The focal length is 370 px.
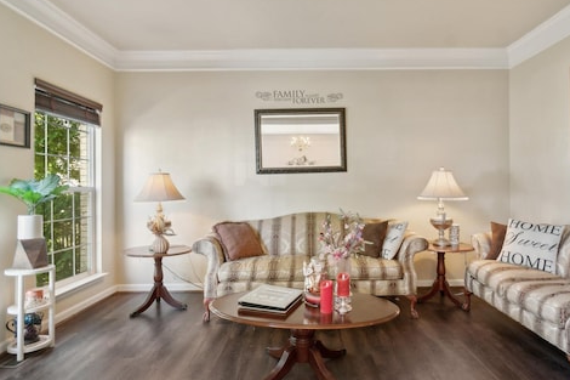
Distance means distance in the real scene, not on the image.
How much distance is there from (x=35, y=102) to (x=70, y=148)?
70cm

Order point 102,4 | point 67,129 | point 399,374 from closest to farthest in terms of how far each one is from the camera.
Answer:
point 399,374, point 102,4, point 67,129

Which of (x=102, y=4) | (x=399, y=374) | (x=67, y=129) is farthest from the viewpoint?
(x=67, y=129)

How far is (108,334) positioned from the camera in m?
3.17

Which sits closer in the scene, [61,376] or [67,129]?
[61,376]

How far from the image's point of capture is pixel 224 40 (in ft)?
12.9

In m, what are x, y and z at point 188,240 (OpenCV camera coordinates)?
(-1.10, 0.58, 4.39)

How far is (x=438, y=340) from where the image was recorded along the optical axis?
2845mm

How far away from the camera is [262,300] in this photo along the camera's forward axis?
2326 mm

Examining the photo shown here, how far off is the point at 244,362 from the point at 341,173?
239cm

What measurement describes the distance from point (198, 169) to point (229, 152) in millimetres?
410

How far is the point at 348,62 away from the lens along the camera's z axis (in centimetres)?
424

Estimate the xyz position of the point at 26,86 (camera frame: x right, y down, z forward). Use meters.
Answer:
(-2.06, -0.83, 3.11)

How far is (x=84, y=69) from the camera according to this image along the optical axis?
12.7 ft

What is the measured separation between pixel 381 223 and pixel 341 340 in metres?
1.36

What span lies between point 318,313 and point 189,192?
2.62 metres

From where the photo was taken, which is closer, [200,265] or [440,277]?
[440,277]

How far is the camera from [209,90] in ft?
14.3

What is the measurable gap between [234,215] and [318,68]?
1.95m

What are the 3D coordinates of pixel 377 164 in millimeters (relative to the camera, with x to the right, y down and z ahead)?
(1087, -299, 4294)

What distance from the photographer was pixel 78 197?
3968 mm

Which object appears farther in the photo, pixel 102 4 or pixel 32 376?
pixel 102 4

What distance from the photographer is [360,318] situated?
2.11m
